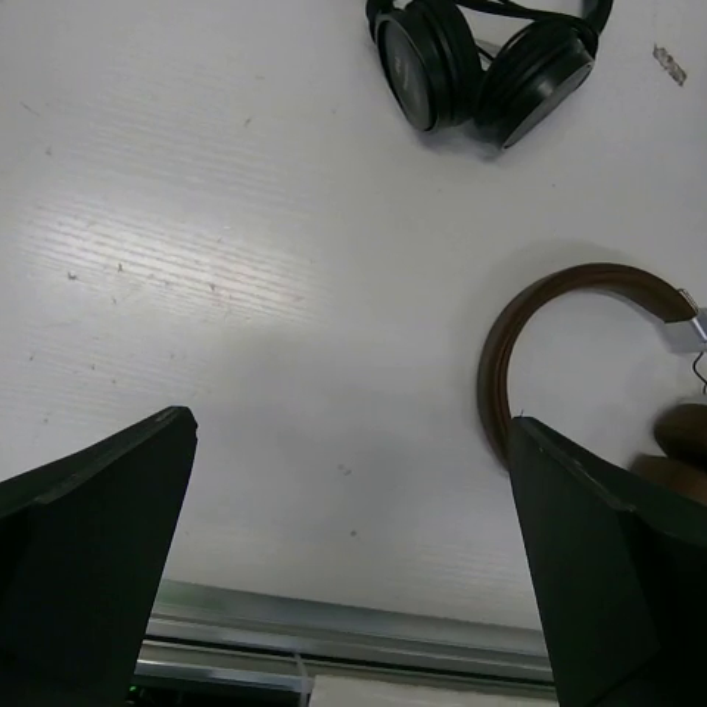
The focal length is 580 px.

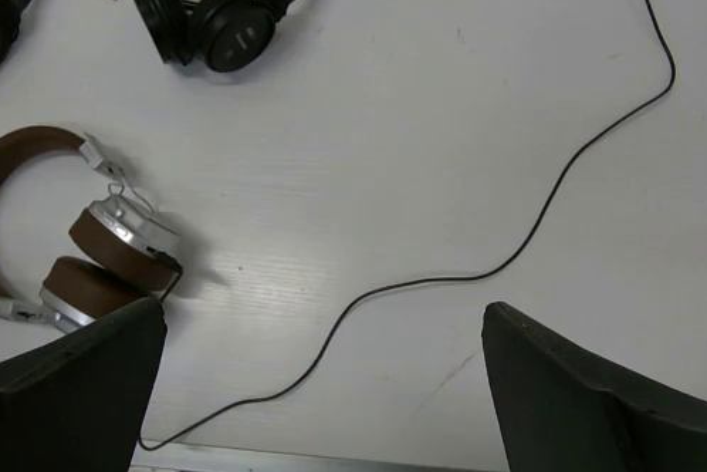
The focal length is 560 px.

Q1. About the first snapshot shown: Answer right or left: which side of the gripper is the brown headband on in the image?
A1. Right

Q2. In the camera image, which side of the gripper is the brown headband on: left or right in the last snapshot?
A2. Left

